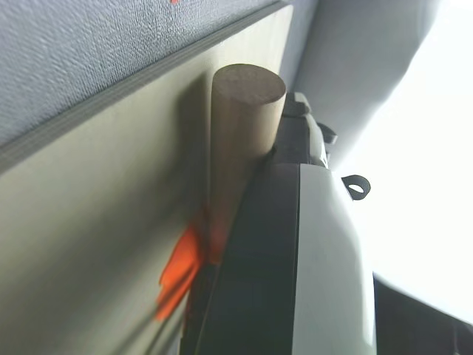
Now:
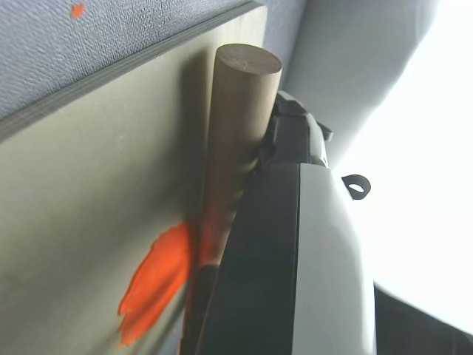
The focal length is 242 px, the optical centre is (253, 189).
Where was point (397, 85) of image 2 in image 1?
[401, 82]
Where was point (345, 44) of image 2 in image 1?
[353, 44]
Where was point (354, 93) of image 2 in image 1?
[360, 90]
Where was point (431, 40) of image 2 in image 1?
[432, 40]
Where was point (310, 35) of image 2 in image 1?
[320, 36]
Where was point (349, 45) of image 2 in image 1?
[357, 45]
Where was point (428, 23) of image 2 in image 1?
[429, 25]
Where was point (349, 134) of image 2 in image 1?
[356, 130]
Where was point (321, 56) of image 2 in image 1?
[329, 56]
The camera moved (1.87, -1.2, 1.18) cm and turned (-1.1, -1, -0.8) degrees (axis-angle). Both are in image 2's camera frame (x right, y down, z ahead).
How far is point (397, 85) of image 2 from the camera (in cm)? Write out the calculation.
Match in image 1: (401, 82)
Lens distortion: small
Corrected for the turn = (401, 82) rotated by (1.1, 1, 0.8) degrees = (410, 77)
Parallax in x = 410 - 397 = 13 px
Pixels from centre = 410 - 253 = 157 px
Depth = (focal length · move right - pixels from centre · move ahead) / parallax = (242 · 1.87 - 157 · 1.18) / 13 = (452.54 - 185.26) / 13 = 267.28 / 13 = 20.6 cm
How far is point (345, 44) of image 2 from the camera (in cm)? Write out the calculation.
Match in image 1: (353, 44)
Lens distortion: small
Corrected for the turn = (353, 44) rotated by (1.1, 1, 0.8) degrees = (361, 38)
Parallax in x = 361 - 345 = 16 px
Pixels from centre = 361 - 253 = 108 px
Depth = (focal length · move right - pixels from centre · move ahead) / parallax = (242 · 1.87 - 108 · 1.18) / 16 = (452.54 - 127.44) / 16 = 325.1 / 16 = 20.3 cm
